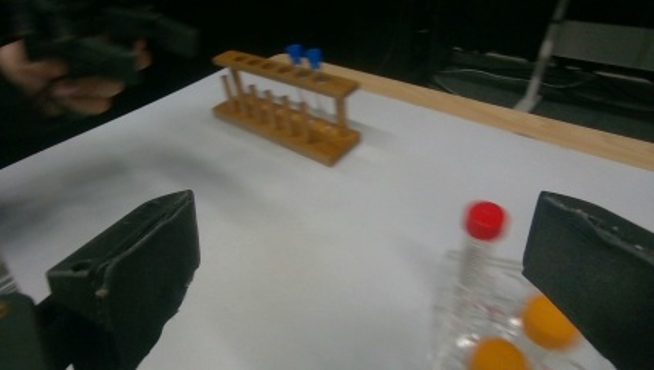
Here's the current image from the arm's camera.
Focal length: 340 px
**Depth estimate for the red-capped tube at pixel (x=485, y=221), please. Report lengths in centimetres. Reply in plain English.**
Around 17.2 centimeters.

**Give me the range from the camera to the point at (x=597, y=198). Report lengths in centimetres. Reply in plain English.**
Around 34.3 centimeters.

**Report the point-to-point distance between the red-capped tube at pixel (x=485, y=221) and the point at (x=105, y=161). Report lengths in centimetres. Reply in plain English.**
Around 49.7 centimeters.

